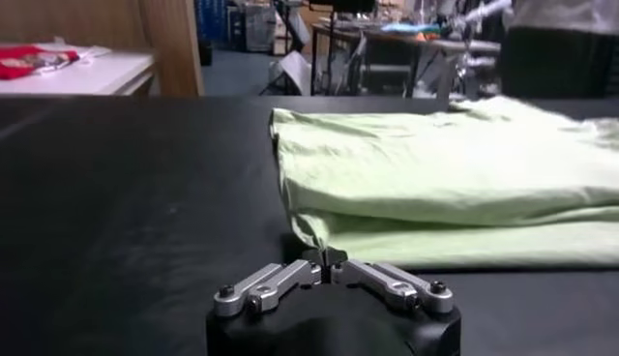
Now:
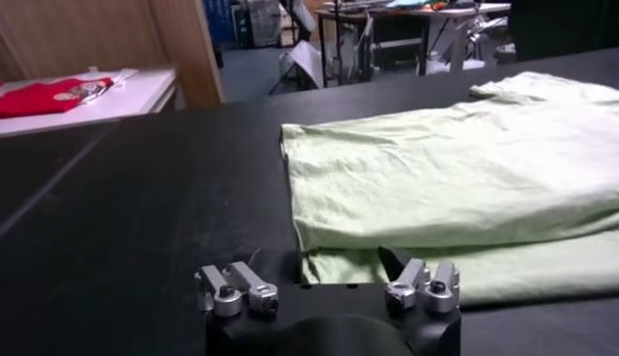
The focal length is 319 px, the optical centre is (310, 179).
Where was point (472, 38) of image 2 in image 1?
[459, 72]
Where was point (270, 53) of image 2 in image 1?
[261, 59]
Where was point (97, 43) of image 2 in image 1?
[72, 15]
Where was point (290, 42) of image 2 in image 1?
[282, 51]
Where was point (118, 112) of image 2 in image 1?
[75, 89]
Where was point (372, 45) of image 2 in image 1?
[362, 66]
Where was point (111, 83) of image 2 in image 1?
[76, 58]
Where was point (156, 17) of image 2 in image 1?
[142, 0]
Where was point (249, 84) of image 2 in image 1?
[234, 86]
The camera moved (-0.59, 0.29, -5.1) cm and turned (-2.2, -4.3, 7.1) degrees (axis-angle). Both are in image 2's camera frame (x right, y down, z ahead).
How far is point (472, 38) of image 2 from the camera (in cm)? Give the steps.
Match in image 1: (459, 72)
Lens distortion: small
Without the rotation = (459, 72) rotated by (2.2, 4.3, -7.1) degrees = (476, 34)
Disparity in x = 476 − 472 = 4 px, too small to triangulate
Estimated depth ≈ 185.5 cm
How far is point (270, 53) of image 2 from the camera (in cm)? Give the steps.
Match in image 1: (261, 59)
Lens distortion: small
Without the rotation = (261, 59) rotated by (2.2, 4.3, -7.1) degrees = (269, 52)
Disparity in x = 269 − 270 = -1 px, too small to triangulate
Estimated depth ≈ 543.8 cm
